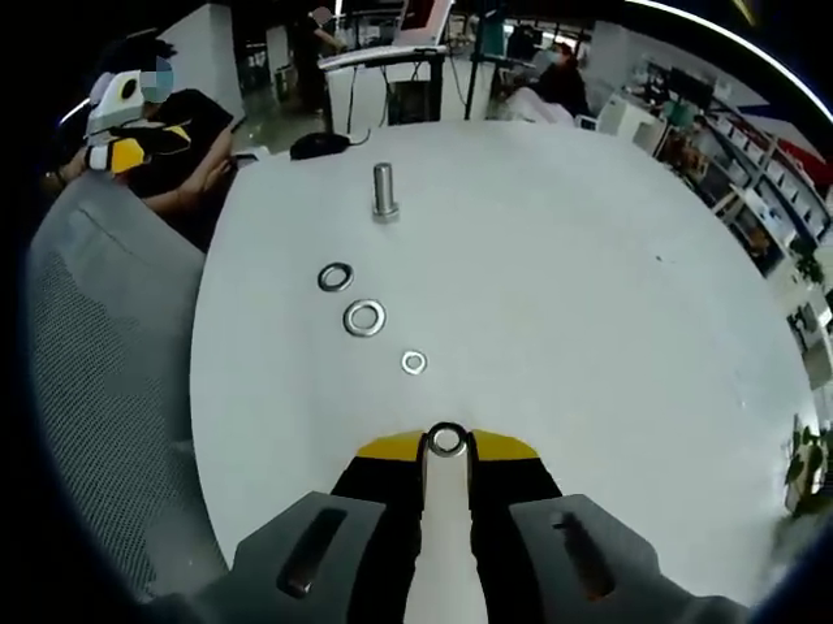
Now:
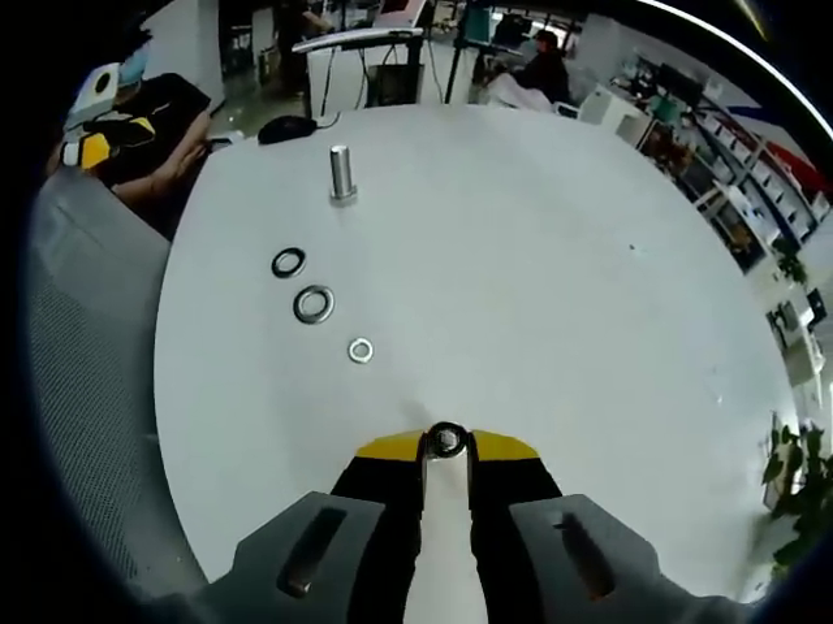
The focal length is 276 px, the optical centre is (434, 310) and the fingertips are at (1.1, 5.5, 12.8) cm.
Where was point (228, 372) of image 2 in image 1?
[273, 384]
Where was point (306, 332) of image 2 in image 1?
[357, 345]
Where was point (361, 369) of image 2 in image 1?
[415, 381]
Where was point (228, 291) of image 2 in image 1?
[270, 304]
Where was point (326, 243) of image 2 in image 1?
[371, 258]
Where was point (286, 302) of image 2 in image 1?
[334, 315]
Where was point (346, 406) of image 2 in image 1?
[401, 416]
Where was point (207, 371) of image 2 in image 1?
[250, 382]
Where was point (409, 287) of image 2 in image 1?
[458, 302]
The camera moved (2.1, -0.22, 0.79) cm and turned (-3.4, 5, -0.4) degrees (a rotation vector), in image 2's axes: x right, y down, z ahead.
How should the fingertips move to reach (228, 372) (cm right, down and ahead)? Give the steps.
Same point in image 1: (273, 384)
Lens distortion: too large to triangulate
Depth by eye ≈ 17.5 cm
Right of the camera ≈ -16.8 cm
Down from the camera ≈ 5.1 cm
Offset = (right, down, depth) − fingertips = (-16.8, 5.1, 17.5) − (1.1, 5.5, 12.8) = (-17.9, -0.4, 4.7) cm
Between the fingers? no
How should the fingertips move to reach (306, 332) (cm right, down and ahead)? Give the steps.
Same point in image 1: (357, 345)
Lens distortion: too large to triangulate
Depth by eye ≈ 20.4 cm
Right of the camera ≈ -10.2 cm
Down from the camera ≈ 1.7 cm
Offset = (right, down, depth) − fingertips = (-10.2, 1.7, 20.4) − (1.1, 5.5, 12.8) = (-11.3, -3.8, 7.6) cm
Between the fingers? no
